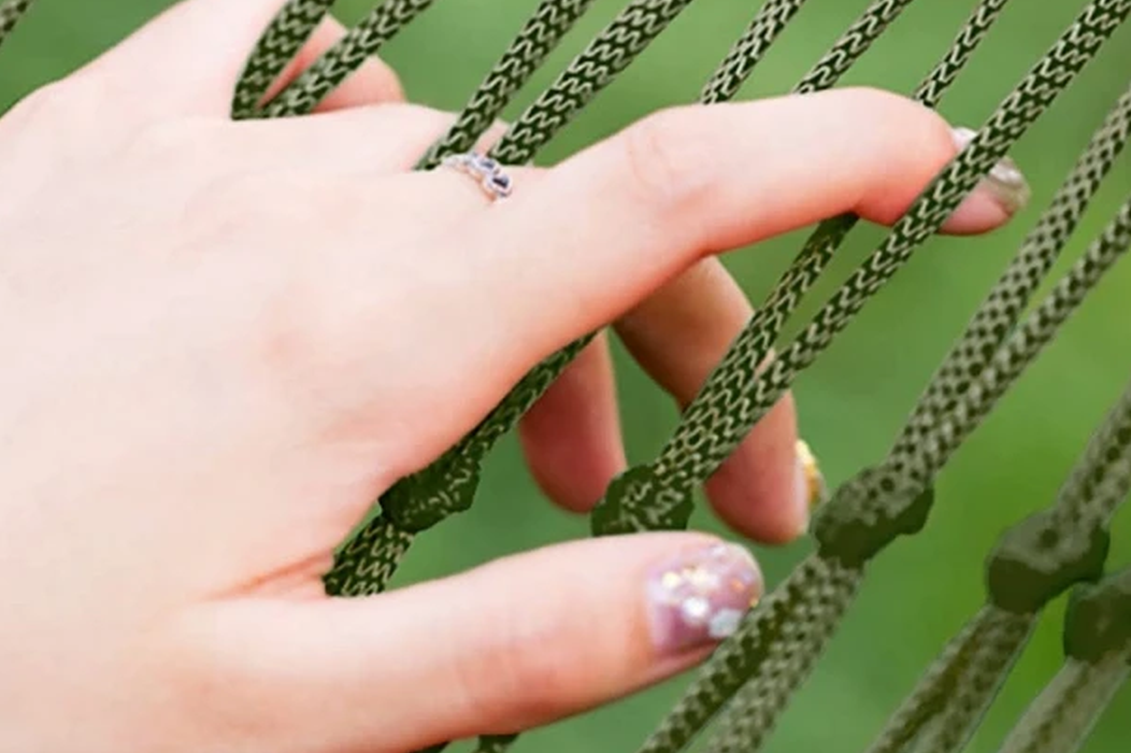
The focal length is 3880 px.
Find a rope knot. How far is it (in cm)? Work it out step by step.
Position in the image: (1044, 561)
Endpoints: (987, 589), (1107, 529)
Span in pixels = √((1107 - 987)² + (589 - 529)²) = 134 px
Physical span ≈ 1.7 cm
Depth = focal length × physical span / span in pixels = 3880 × 1.7 / 134 = 49.2 cm
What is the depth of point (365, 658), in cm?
45.8
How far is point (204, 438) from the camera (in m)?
0.470
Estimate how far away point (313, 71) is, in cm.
55.3
